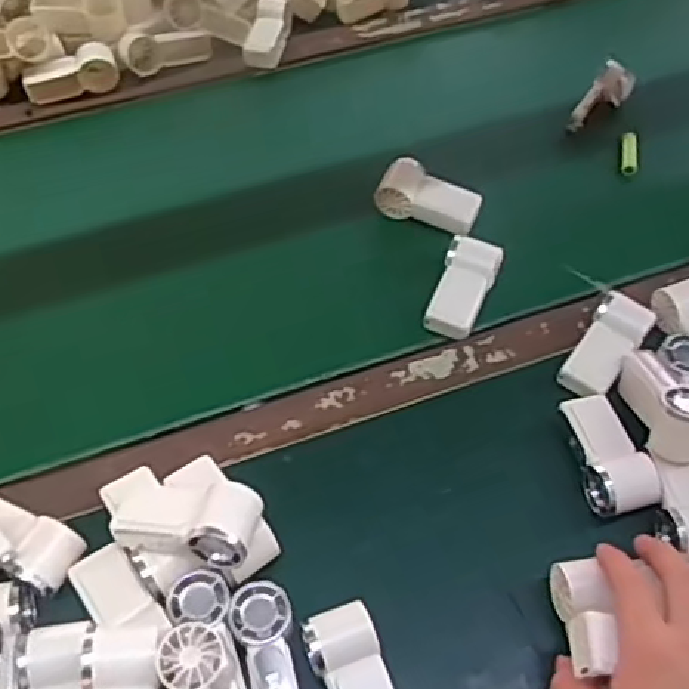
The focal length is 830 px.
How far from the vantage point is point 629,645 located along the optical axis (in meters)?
0.482

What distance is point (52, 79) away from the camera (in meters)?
0.822

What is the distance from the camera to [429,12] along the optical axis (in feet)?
2.963

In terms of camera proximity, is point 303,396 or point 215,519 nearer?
point 215,519

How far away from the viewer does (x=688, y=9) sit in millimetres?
983

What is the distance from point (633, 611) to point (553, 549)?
0.087 meters

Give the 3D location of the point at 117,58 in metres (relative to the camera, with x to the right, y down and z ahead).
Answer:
(-0.226, -0.285, 0.838)

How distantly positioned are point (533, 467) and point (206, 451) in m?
0.242

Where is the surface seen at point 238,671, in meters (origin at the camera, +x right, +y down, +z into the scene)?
(-0.065, 0.201, 0.504)

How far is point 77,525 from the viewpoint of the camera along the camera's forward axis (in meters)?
0.567

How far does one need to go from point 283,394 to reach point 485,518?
186mm

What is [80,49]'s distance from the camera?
2.740 ft

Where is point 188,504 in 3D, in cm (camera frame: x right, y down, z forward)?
(-9.9, 10.2, 52.6)

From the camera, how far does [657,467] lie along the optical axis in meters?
0.586

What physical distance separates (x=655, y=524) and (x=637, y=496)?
0.022 metres

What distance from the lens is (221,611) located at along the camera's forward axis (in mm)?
520

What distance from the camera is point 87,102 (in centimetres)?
84.5

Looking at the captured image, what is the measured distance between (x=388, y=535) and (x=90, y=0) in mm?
606

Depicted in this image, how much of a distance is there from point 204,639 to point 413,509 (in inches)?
7.64

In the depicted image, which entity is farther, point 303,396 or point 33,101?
point 33,101

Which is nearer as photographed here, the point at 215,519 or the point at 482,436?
the point at 215,519

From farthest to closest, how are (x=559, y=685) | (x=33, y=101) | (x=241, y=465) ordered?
(x=33, y=101) > (x=241, y=465) > (x=559, y=685)

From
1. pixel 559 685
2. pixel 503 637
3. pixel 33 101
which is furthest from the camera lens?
pixel 33 101
